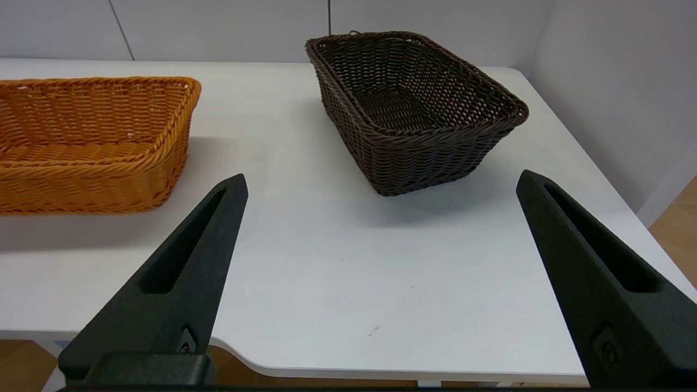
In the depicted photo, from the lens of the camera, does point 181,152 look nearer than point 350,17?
Yes

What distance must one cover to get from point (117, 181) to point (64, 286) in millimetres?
104

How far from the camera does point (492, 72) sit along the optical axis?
69.1 centimetres

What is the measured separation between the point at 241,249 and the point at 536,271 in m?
0.285

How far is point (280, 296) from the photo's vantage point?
30.9 cm

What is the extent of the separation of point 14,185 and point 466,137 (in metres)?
0.442

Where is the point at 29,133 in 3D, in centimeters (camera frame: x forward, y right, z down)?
(46.6, -42.7, -8.7)

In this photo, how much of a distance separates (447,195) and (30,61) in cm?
87.8

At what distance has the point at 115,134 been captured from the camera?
47.1 centimetres

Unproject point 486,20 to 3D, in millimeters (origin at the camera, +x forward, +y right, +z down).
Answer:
(641, 252, -326)

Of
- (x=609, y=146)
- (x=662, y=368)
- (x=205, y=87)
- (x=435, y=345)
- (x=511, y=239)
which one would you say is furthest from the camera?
(x=205, y=87)

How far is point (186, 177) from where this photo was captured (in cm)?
43.9

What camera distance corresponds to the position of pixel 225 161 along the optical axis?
0.464 metres

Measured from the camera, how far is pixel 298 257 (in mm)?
341

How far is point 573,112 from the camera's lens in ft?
1.824

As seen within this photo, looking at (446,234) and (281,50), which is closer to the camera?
(446,234)

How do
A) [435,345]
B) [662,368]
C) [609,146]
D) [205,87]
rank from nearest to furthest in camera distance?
[662,368]
[435,345]
[609,146]
[205,87]

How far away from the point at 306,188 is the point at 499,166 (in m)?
0.250

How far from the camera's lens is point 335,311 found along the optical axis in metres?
0.297

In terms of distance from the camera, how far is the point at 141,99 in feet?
1.477

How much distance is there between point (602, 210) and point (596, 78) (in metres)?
0.227

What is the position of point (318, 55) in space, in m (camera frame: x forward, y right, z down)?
(0.466, -0.041, -0.189)

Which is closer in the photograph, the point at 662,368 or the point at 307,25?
the point at 662,368
